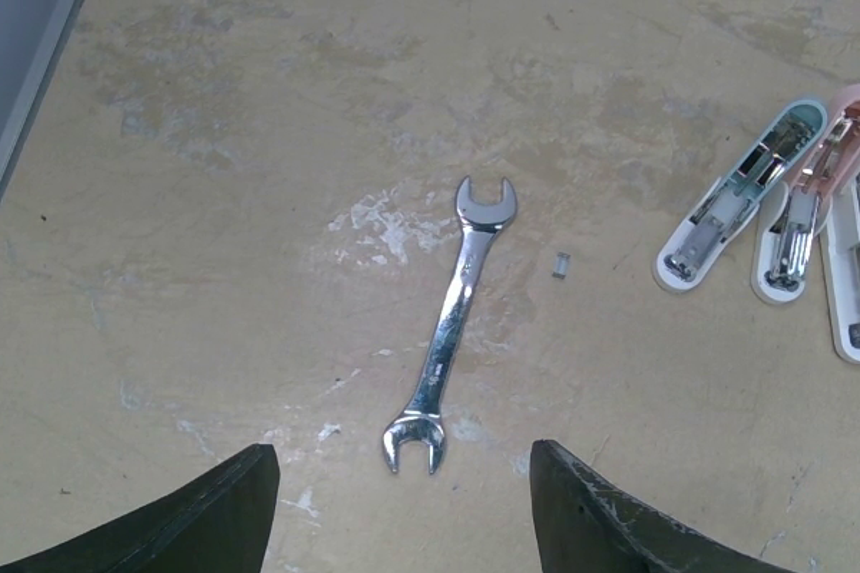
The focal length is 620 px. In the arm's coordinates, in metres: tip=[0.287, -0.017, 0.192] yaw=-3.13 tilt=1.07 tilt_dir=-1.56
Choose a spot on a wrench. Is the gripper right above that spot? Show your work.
Wrench: pixel (416, 426)
Spot straight below the gripper: (413, 477)
Error right in the picture: about 0.001 m
Error up in the picture: about 0.027 m
Picture right, in the arm's axes = (cos(yaw), sin(yaw)) = (cos(-3.13), sin(-3.13)) = (-1.000, -0.012)
Picture up, in the arm's axes = (-sin(yaw), cos(yaw)) = (0.012, -1.000)
Move = error right * picture right + error up * picture up = 0.001 * (-1.000, -0.012) + 0.027 * (0.012, -1.000) = (-0.001, -0.027) m
New position = tip + move = (0.287, -0.017) + (-0.001, -0.027) = (0.286, -0.044) m
Length of the move = sqrt((-0.001)^2 + (-0.027)^2) = 0.027 m
Lined up (within 0.02 m)? 0.027 >= 0.02, so no
